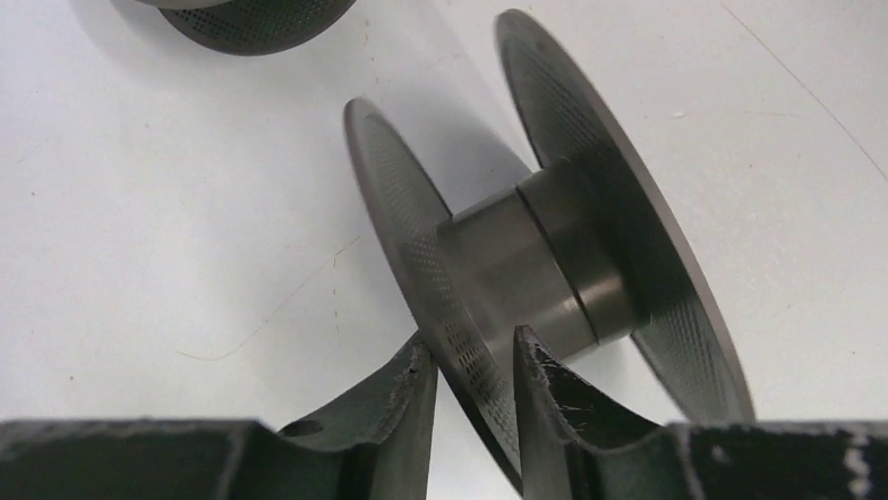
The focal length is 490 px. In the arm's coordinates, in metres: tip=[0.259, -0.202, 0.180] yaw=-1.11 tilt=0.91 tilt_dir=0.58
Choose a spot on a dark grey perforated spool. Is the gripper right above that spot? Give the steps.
Dark grey perforated spool: pixel (242, 27)
Going straight down, the gripper lands at: (520, 310)
Error right in the image: about -0.192 m
Error up in the image: about 0.198 m
Image right, in the arm's axes = (cos(yaw), sin(yaw)) = (cos(-1.11), sin(-1.11)) = (0.445, -0.896)
Image up, in the arm's axes = (-sin(yaw), cos(yaw)) = (0.896, 0.445)
Move = error right * image right + error up * image up = -0.192 * (0.445, -0.896) + 0.198 * (0.896, 0.445) = (0.092, 0.260) m
Goal = tip + move = (0.259, -0.202) + (0.092, 0.260) = (0.351, 0.058) m
Distance to move = sqrt(0.092^2 + 0.260^2) = 0.276 m
Lined up (within 0.02 m)? 0.276 >= 0.02, so no
